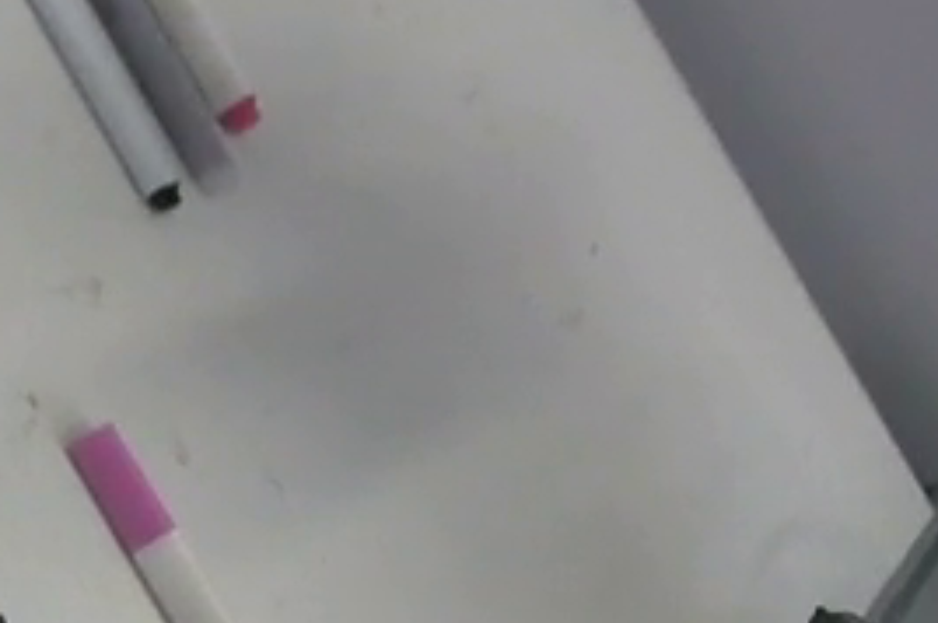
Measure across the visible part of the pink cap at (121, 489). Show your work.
Real span ≈ 3.0 cm
Edges: (88, 435), (153, 543)
Span in pixels = √((153 − 88)² + (543 − 435)²) = 126 px
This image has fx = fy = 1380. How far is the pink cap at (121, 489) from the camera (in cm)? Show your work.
Distance = focal length × real span / span in pixels = 1380 × 3.0 / 126 = 32.9 cm
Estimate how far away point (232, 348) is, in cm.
38.1
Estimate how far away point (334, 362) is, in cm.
40.7
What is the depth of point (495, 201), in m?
0.50
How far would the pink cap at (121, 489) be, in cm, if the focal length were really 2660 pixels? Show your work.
Distance = focal length × real span / span in pixels = 2660 × 3.0 / 126 = 63.3 cm
